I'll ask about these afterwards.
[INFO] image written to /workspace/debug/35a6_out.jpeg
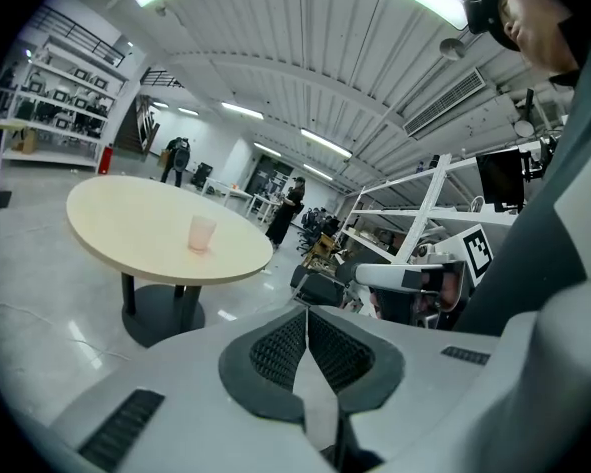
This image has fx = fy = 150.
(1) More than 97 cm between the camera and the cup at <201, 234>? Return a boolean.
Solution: False
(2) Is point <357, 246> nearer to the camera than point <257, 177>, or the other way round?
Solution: Point <357, 246>
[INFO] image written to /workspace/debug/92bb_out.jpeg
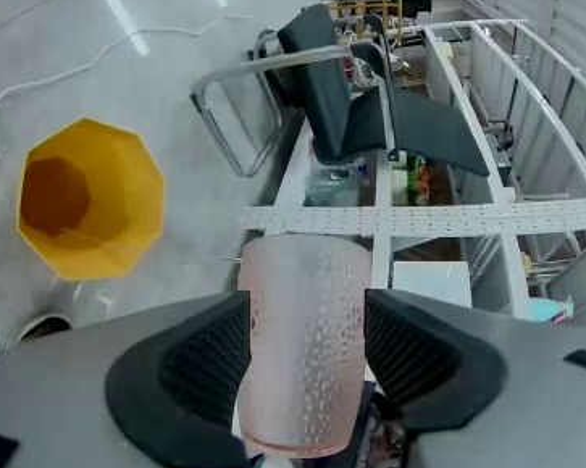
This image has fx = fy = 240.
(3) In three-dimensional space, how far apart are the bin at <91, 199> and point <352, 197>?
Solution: 104 cm
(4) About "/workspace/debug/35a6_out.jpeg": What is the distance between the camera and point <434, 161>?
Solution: 103 cm
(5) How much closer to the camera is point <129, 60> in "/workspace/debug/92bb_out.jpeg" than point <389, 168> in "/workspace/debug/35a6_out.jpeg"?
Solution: 275 cm
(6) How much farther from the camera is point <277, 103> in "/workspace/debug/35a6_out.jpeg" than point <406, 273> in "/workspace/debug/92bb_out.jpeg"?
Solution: 208 cm
